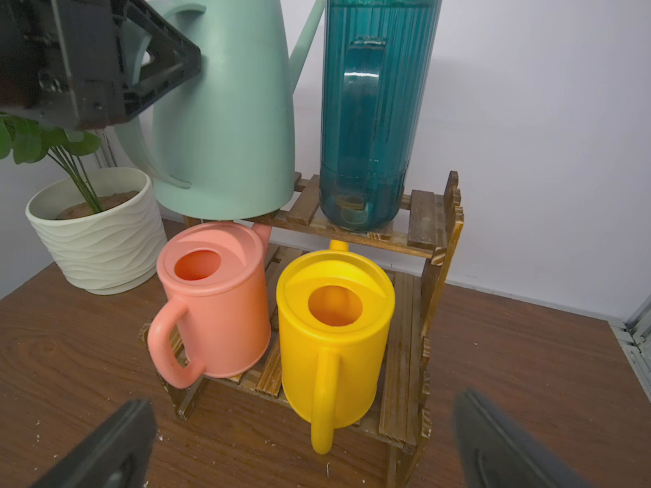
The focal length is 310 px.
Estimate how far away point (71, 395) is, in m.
0.467
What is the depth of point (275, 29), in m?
0.248
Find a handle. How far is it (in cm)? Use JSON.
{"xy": [329, 358], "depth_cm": 21.1}
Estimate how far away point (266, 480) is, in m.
0.376
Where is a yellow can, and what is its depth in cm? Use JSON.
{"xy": [335, 297], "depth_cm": 25.4}
